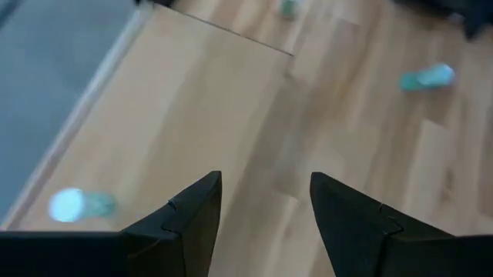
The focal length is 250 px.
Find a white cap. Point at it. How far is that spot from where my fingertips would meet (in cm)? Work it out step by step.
Where the fingertips would meet: pixel (271, 184), depth ≈ 11.0 cm
White cap: pixel (67, 205), depth ≈ 20.7 cm
Forward = object depth − fingertip depth = 20.7 − 11.0 = 9.7 cm
Right of the fingertips ≈ -16.2 cm
Down from the fingertips ≈ 3.5 cm
Distance = √(forward² + right² + down²) = √(9.7² + (-16.2)² + 3.5²) = 19.2 cm
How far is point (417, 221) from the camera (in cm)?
6.5
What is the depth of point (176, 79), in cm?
29.8
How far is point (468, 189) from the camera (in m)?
0.325
